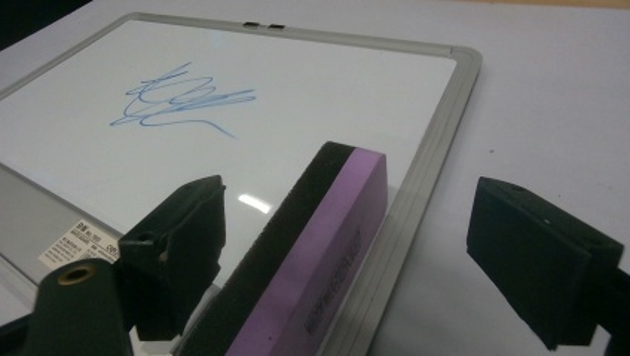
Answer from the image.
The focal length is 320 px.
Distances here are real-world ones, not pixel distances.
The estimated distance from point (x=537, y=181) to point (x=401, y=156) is 3.1 inches.
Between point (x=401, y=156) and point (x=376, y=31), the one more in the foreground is point (x=401, y=156).
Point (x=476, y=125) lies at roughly 8.7 inches from the camera.
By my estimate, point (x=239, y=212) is 7.8 inches from the camera.
